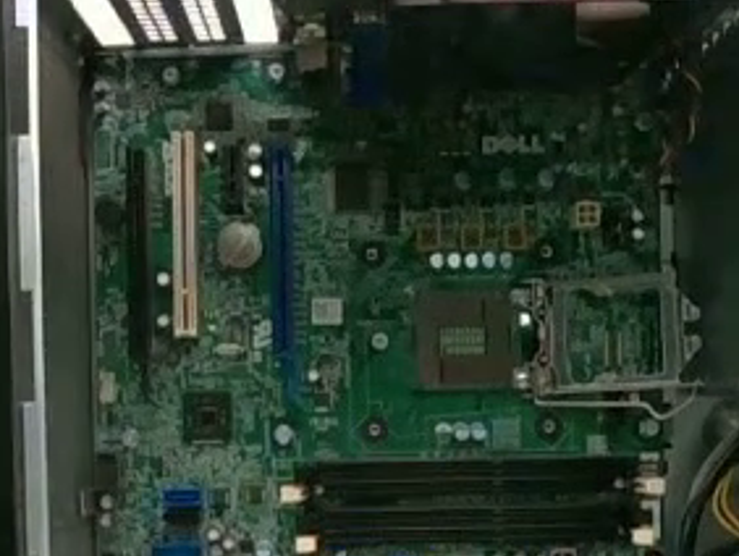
(1) How far is the surface at 213,384 from where the picture was taken (mm)?
Solution: 441 mm
(2) How far into the scene is the surface at 486,218, counting from the camera (mm)?
Solution: 450 mm
(3) Distance between the surface at 486,218 and the surface at 30,153 please
(in mm)
Solution: 211 mm
(4) how far is the surface at 569,546 from the surface at 100,69 in real life
(in mm)
Solution: 286 mm
(5) Which sits closer to the camera, the surface at 30,153 or the surface at 100,69, in this frame?
Solution: the surface at 30,153
(6) depth from camera for the surface at 509,465
(in mm)
Solution: 435 mm
(7) Camera-to-surface at 569,546 range (mm)?
Solution: 435 mm
